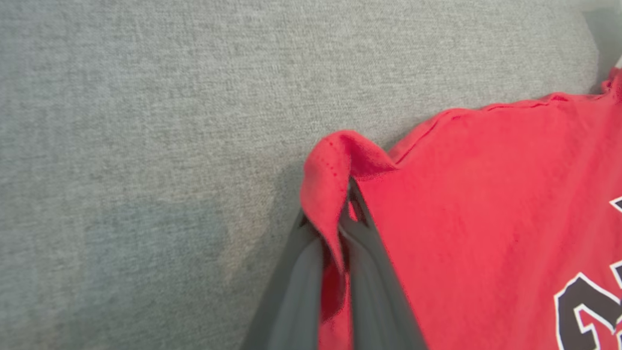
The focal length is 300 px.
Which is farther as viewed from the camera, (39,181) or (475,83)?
(475,83)

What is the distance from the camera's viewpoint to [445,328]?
122 millimetres

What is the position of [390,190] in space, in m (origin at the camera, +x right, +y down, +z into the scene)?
(0.034, 0.006, 0.123)

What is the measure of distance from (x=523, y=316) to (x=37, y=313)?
189 mm

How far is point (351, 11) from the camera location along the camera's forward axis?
135mm

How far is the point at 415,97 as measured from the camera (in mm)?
137

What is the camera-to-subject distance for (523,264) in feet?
0.46

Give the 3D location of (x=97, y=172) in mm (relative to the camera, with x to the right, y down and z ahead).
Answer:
(-68, -1, 94)

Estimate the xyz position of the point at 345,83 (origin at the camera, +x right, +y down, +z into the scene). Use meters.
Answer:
(0.015, -0.040, 0.127)

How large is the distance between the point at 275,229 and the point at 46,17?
0.347ft

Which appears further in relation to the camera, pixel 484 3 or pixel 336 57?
pixel 484 3

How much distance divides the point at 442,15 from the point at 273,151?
12.4 centimetres

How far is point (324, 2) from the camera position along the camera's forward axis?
13.1 cm

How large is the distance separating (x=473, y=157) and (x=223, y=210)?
0.388ft

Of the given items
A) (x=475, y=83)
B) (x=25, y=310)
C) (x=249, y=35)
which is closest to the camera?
(x=25, y=310)

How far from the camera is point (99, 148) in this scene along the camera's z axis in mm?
95

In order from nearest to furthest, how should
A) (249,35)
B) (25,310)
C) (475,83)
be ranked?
(25,310) → (249,35) → (475,83)

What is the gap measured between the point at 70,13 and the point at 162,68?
35mm

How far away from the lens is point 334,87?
0.12m

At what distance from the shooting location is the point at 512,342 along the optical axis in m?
0.13

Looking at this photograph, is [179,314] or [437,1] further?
[437,1]

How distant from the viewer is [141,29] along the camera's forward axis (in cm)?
10.5

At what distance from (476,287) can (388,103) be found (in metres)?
0.09
